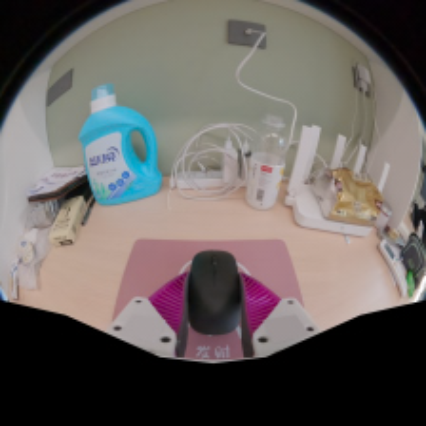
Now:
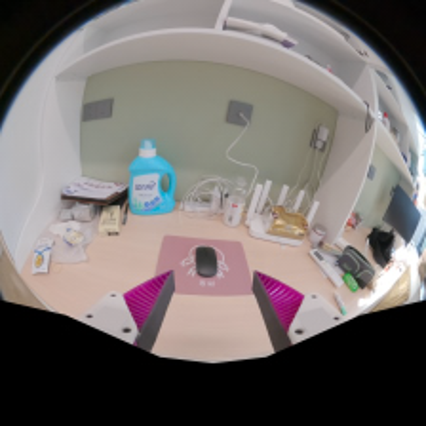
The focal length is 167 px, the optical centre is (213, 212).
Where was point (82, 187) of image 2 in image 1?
[48, 181]
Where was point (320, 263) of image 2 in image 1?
[391, 263]
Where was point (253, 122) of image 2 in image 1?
[270, 46]
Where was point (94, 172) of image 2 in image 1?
[63, 158]
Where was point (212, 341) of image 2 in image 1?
out of view
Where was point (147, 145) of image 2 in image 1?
[101, 93]
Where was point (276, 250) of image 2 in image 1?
[341, 248]
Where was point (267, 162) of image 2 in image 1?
[305, 101]
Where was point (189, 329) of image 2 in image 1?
out of view
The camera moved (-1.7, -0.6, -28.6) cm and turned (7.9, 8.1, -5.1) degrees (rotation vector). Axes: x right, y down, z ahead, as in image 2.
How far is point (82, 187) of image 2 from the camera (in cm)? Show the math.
Match in image 1: (48, 181)
Lens distortion: too large to triangulate
Depth ~ 53.8 cm
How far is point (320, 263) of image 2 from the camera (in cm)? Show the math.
Match in image 1: (391, 263)
Lens distortion: too large to triangulate
Depth ~ 49.4 cm
